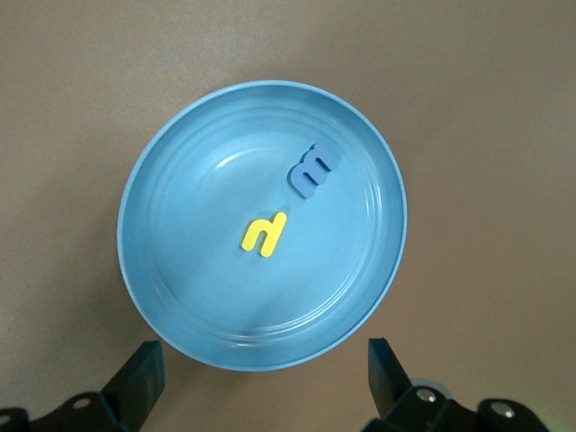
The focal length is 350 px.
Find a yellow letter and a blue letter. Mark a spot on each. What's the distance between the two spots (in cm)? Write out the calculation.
Yellow letter: at (263, 233), depth ≈ 24.7 cm
Blue letter: at (312, 170), depth ≈ 24.4 cm
Gap across the image ≈ 5.6 cm
Depth gap = 24.7 - 24.4 = 0.3 cm
Distance = √(gap across the image² + depth gap²) = √(5.6² + 0.3²) = 5.6 cm
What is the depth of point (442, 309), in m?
0.319
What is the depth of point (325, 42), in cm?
23.8
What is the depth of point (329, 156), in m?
0.246
